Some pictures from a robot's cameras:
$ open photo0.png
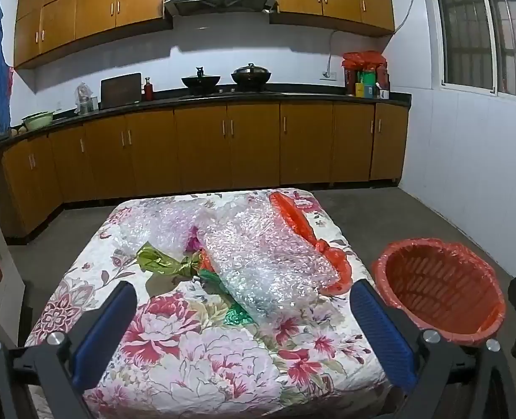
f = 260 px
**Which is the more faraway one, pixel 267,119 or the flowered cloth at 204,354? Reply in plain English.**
From the camera's viewpoint, the farther of pixel 267,119 and the flowered cloth at 204,354 is pixel 267,119.

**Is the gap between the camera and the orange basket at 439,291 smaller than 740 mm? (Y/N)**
Y

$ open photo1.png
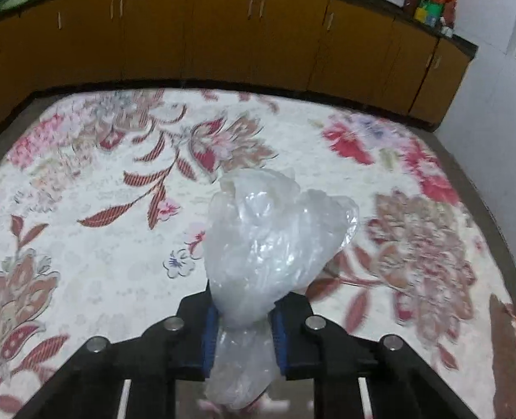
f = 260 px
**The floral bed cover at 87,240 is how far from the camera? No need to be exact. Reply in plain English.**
From the lens, the floral bed cover at 87,240 is about 143 mm away.

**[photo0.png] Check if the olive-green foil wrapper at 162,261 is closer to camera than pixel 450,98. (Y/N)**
Y

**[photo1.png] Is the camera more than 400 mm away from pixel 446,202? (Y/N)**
N

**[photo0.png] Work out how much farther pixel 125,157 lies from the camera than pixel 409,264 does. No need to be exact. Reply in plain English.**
Pixel 125,157 is more remote from the camera than pixel 409,264 by 1247 mm.

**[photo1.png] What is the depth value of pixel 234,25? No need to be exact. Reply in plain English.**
Looking through the camera, pixel 234,25 is about 1104 mm away.

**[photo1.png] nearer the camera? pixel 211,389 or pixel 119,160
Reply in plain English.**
Weighing pixel 211,389 against pixel 119,160 for camera distance, the nearer is pixel 211,389.

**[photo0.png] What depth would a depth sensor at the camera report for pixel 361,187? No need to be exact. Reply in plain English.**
The z-distance from the camera to pixel 361,187 is 2150 mm.

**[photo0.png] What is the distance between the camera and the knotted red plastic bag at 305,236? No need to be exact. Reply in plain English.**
The distance between the lens and the knotted red plastic bag at 305,236 is 375 mm.

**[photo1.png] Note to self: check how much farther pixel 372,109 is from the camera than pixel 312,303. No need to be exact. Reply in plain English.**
The depth of pixel 372,109 exceeds that of pixel 312,303 by 1421 mm.

